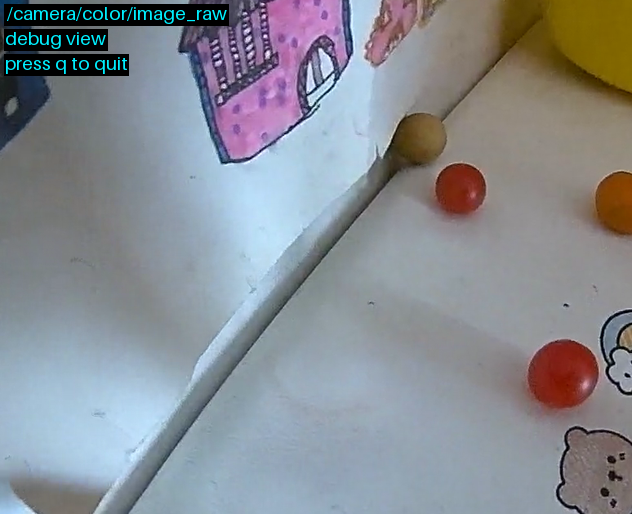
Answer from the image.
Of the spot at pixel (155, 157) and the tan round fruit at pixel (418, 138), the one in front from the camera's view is the spot at pixel (155, 157).
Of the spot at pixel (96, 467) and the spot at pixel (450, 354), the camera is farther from the spot at pixel (450, 354).
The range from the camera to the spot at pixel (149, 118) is 145 mm.
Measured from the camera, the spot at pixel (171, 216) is 159 mm away.
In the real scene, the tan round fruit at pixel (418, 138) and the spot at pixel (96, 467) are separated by 229 mm, point to point.
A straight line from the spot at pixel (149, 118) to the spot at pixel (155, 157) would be 10 mm long.
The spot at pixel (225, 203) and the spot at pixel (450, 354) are 104 mm apart.
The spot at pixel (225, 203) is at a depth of 179 mm.
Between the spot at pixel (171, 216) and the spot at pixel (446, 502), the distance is 120 mm.
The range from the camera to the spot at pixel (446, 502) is 177 mm.
